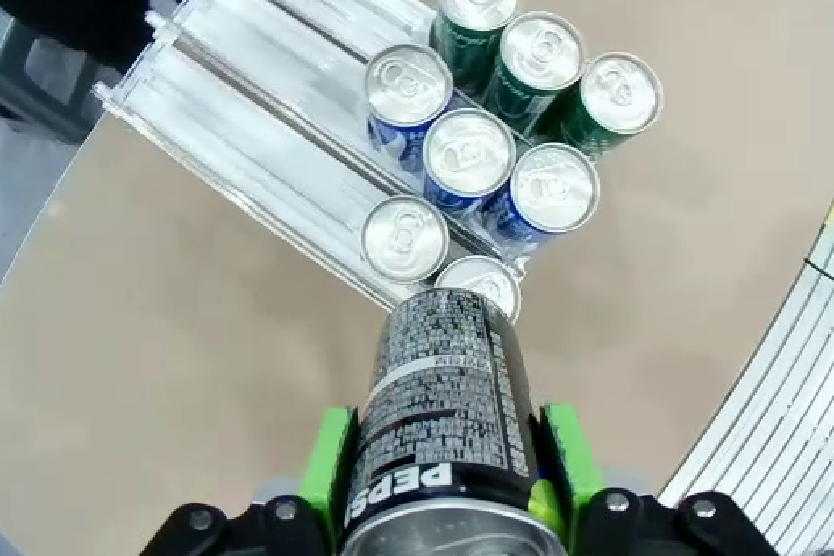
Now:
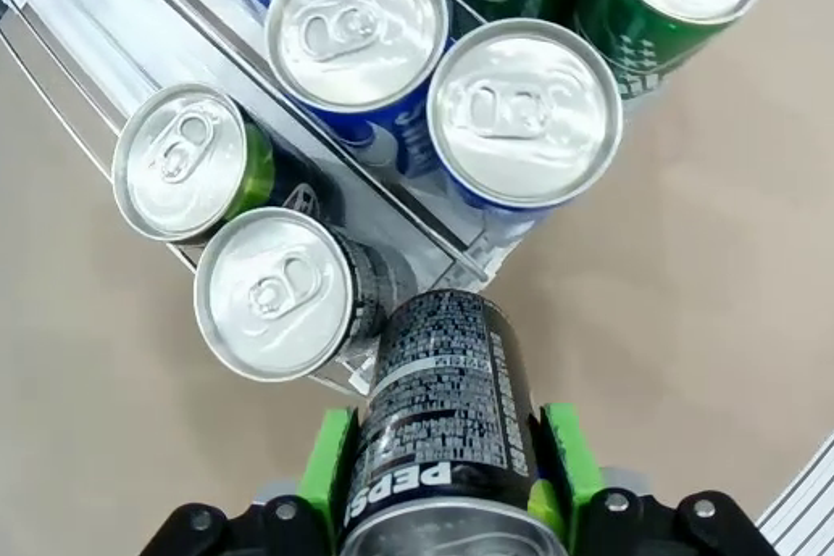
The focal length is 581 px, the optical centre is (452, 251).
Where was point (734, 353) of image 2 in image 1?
[674, 306]
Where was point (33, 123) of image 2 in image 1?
[159, 203]
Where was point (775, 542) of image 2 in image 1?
[735, 454]
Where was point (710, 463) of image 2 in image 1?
[670, 380]
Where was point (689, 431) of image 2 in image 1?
[653, 360]
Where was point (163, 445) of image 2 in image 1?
[301, 425]
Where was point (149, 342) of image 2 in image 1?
[285, 352]
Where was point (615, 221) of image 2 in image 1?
[588, 233]
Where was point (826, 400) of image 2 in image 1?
[743, 331]
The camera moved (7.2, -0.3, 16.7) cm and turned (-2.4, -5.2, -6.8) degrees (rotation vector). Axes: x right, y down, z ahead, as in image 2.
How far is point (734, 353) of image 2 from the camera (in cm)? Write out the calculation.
In image 1: (674, 306)
Lens distortion: too large to triangulate
Depth by eye ~ 29.1 cm
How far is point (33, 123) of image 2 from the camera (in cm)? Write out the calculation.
In image 1: (159, 203)
Lens distortion: too large to triangulate
Depth by eye ~ 30.1 cm
